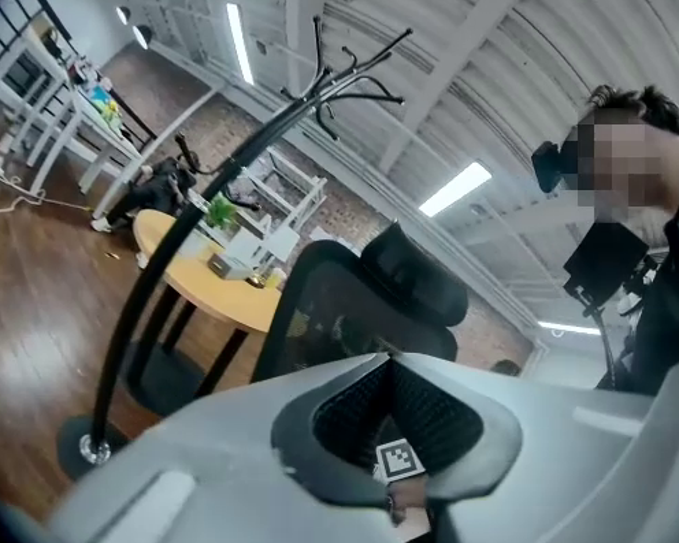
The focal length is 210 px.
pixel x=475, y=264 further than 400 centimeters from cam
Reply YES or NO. NO
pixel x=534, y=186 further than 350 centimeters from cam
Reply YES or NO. NO
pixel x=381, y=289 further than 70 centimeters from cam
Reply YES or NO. NO
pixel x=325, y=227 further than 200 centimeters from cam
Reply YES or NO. YES
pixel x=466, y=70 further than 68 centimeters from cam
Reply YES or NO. YES
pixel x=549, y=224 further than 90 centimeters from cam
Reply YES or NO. YES
